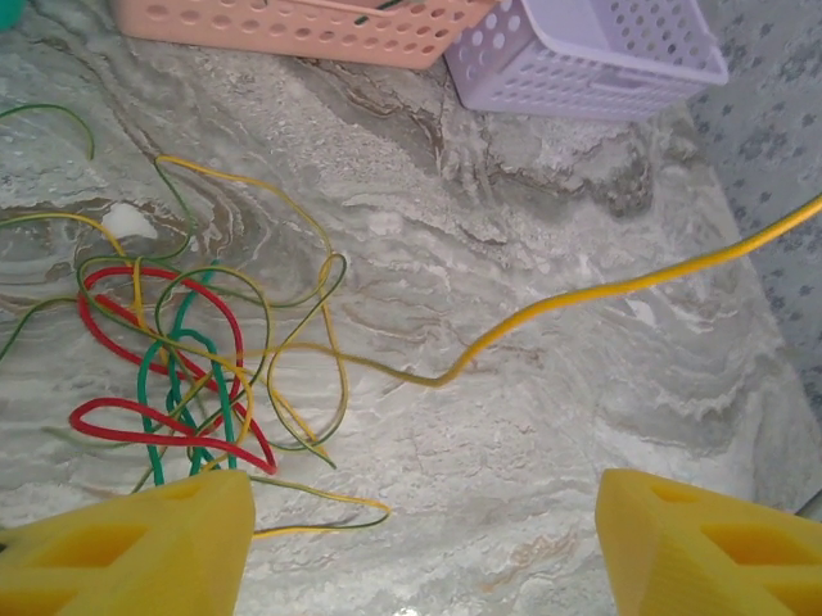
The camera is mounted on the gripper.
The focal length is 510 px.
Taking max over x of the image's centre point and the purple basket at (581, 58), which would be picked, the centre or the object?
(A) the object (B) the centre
(A)
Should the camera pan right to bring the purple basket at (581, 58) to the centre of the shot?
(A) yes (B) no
(A)
